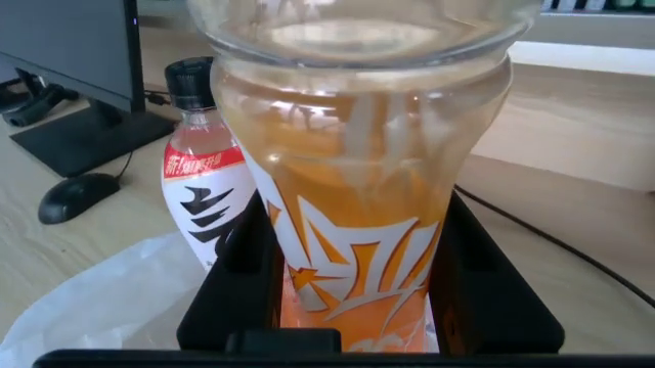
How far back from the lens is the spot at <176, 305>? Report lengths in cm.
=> 24.9cm
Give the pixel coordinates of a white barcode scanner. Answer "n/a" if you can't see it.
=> n/a
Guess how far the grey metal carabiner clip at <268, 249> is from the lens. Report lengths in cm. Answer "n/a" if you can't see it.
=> n/a
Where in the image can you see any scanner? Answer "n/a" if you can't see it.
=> n/a
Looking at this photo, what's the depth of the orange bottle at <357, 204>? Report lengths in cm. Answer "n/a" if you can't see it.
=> 7.0cm
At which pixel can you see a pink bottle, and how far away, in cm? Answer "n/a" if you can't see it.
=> <205, 194>, 15.1cm
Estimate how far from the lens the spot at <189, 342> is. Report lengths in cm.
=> 6.5cm
